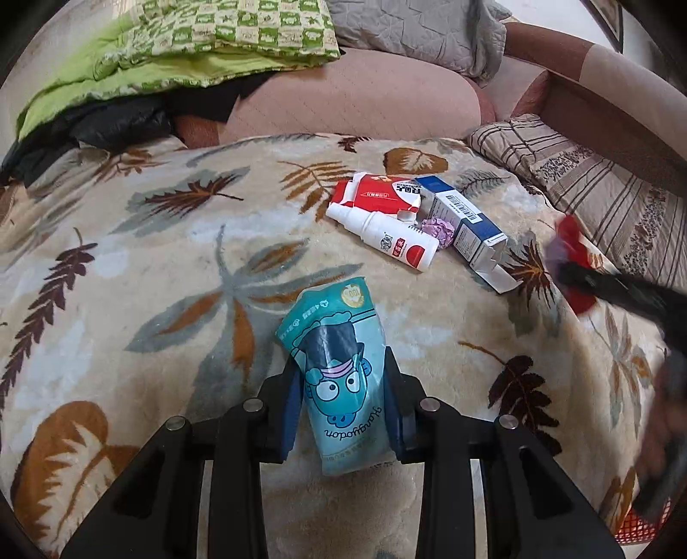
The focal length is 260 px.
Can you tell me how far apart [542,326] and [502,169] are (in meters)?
0.41

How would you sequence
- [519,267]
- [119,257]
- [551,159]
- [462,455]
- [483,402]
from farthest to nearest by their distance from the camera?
[551,159]
[519,267]
[119,257]
[483,402]
[462,455]

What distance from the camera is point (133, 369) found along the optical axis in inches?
4.40

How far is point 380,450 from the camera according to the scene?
0.09 m

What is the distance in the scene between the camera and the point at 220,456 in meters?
0.05

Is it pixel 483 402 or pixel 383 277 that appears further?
pixel 383 277

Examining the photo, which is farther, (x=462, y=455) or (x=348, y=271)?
(x=348, y=271)

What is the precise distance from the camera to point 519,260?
0.24m

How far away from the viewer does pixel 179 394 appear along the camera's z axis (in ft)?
0.37

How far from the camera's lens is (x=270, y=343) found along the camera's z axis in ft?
0.47

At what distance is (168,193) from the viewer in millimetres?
240

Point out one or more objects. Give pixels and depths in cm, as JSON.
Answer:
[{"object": "blue-and-white cardboard box", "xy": [461, 225], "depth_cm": 21.2}, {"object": "red-and-white carton", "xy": [380, 194], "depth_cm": 23.2}, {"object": "cream leaf-patterned fleece blanket", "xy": [150, 275], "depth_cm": 15.8}, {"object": "small crumpled purple wrapper", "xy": [438, 228], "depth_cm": 21.6}]

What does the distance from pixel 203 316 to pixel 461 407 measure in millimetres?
162

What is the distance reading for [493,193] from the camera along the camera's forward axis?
332 millimetres

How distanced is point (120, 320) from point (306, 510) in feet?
0.52

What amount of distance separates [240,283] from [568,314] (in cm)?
29.1

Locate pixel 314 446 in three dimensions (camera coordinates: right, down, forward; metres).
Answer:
(-0.013, 0.075, 0.108)

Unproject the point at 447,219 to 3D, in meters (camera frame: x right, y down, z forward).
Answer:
(0.096, -0.061, 0.222)
